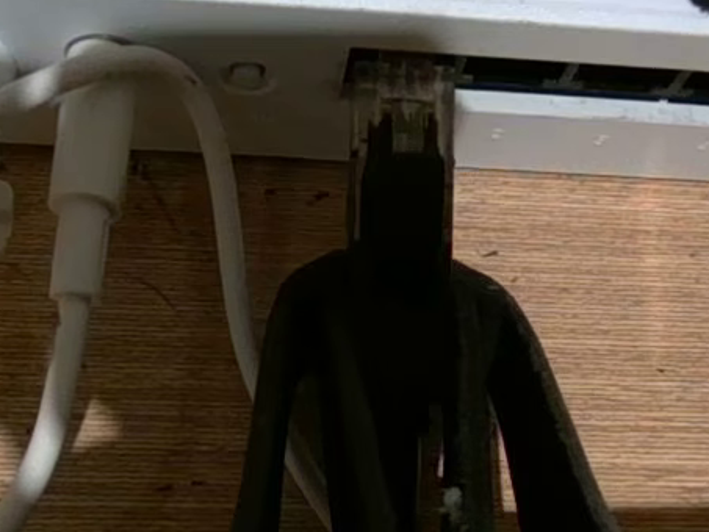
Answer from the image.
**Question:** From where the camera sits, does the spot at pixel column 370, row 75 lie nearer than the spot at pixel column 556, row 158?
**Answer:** Yep.

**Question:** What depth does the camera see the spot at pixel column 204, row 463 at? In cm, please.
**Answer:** 12.0 centimetres.

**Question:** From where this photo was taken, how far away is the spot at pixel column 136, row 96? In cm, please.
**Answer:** 11.5 centimetres.

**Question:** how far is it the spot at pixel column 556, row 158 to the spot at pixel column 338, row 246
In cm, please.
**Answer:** 3.1 centimetres.

